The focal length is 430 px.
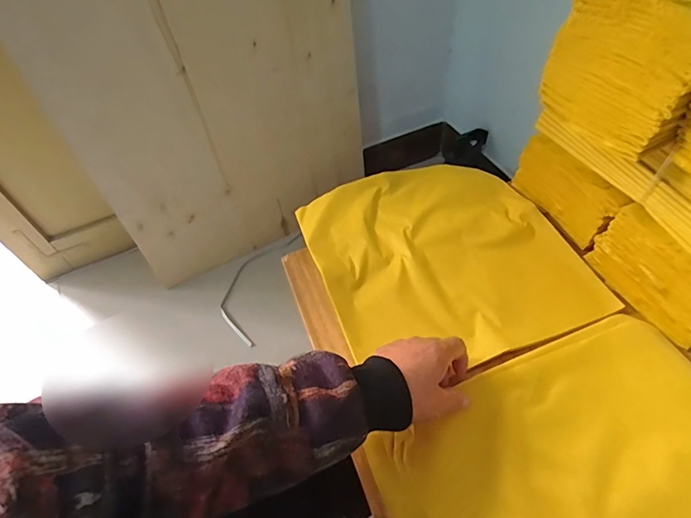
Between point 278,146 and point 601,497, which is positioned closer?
point 601,497

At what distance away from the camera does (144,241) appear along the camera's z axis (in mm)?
997

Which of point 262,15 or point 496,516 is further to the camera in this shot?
point 262,15

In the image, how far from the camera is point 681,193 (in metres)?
0.41

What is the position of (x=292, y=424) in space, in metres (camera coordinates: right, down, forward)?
(-0.040, 0.123, 0.319)

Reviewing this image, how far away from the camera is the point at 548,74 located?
17.88 inches

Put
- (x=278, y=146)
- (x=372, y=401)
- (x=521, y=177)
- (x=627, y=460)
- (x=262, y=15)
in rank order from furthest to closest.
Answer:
(x=278, y=146)
(x=262, y=15)
(x=521, y=177)
(x=627, y=460)
(x=372, y=401)

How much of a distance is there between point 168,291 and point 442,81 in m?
0.92

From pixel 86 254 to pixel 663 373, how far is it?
1.18m

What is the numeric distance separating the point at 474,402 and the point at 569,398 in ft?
0.30

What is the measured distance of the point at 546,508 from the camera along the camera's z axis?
0.35m

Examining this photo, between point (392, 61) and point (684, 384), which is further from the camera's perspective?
point (392, 61)

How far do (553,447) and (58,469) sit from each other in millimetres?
380

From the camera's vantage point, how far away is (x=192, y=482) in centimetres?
28.5

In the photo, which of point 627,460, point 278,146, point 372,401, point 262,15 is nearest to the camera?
point 372,401

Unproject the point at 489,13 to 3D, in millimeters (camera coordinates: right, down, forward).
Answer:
(353, -601, 1052)

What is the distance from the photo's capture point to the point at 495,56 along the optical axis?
44.17 inches

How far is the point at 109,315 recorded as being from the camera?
3.821 ft

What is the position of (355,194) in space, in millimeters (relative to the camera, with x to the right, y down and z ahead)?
(15, -92, 616)

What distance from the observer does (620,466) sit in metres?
0.37

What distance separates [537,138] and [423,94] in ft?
2.32

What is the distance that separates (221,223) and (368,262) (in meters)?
0.64

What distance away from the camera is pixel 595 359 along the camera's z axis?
43.1cm
